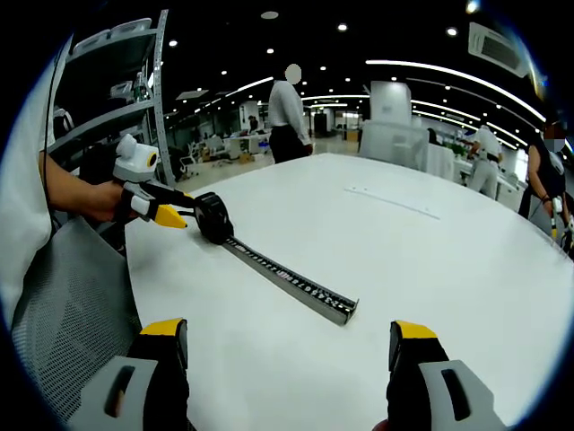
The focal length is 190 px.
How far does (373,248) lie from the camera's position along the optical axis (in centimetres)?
29.1

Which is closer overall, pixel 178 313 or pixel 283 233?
pixel 178 313

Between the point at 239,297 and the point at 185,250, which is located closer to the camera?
the point at 239,297

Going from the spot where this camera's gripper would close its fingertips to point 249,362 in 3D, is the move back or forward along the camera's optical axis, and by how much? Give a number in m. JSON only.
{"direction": "forward", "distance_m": 0.025}

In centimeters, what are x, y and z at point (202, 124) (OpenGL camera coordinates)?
(-270.4, 320.3, -483.9)

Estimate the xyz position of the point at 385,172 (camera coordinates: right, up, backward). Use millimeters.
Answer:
(384, 219, -671)

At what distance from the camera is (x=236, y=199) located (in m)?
0.51

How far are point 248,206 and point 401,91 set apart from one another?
5.26m

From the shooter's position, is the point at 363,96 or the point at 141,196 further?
the point at 363,96

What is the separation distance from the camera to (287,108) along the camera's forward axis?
1126mm

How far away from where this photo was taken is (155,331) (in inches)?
3.06

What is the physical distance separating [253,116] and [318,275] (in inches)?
242.01

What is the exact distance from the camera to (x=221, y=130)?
17.051ft

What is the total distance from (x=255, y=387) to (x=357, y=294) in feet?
0.52

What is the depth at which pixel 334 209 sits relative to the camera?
414mm

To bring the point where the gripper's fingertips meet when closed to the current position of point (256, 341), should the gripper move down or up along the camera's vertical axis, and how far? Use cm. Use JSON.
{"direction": "down", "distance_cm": 5.8}

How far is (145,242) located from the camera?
35.1cm

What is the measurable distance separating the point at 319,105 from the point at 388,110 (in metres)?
2.23

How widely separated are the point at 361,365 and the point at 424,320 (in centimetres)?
9.9

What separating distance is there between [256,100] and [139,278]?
21.290ft

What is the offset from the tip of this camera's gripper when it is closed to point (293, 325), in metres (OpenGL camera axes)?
(0.001, -0.045, -0.062)

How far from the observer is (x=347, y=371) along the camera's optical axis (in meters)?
0.14

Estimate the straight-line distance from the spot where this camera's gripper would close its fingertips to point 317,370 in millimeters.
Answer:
78

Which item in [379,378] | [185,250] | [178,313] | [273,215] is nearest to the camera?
[379,378]

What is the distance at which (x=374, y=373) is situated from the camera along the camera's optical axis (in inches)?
5.07

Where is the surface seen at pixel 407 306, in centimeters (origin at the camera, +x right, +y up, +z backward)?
(14.7, -9.8, -18.8)

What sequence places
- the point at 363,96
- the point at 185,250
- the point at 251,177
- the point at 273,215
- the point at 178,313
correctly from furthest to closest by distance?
the point at 363,96
the point at 251,177
the point at 273,215
the point at 185,250
the point at 178,313
